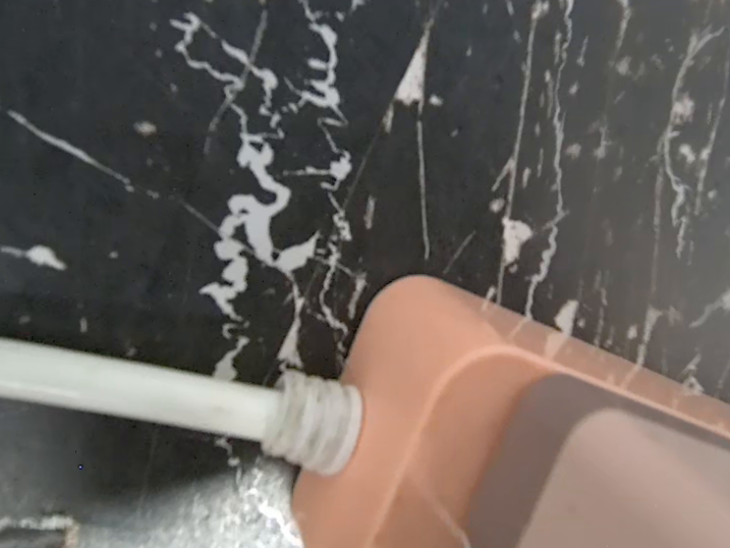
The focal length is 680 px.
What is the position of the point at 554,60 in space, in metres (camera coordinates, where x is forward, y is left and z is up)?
(0.115, -0.033, 0.035)

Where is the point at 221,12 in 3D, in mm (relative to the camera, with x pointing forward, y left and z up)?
(101, 21, 36)

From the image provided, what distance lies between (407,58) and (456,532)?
6.7cm

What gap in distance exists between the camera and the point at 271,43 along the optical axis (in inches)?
4.07

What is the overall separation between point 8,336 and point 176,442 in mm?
29

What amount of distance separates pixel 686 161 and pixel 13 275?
11.7cm

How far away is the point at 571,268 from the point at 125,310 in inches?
3.05

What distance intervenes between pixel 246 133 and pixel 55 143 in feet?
0.088

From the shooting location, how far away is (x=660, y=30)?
11.9 centimetres

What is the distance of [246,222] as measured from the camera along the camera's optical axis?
0.357 ft

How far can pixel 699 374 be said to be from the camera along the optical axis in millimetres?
140

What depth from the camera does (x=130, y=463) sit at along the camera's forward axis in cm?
11.3

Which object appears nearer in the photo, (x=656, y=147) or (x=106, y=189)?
(x=106, y=189)

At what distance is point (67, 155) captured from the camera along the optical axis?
3.94 inches

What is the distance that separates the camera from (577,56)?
11.6 cm

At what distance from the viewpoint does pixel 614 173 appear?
123mm

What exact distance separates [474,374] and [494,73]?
0.165 feet

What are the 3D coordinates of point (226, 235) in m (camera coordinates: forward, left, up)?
(0.109, 0.021, 0.006)

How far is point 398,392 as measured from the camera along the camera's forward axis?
0.321ft
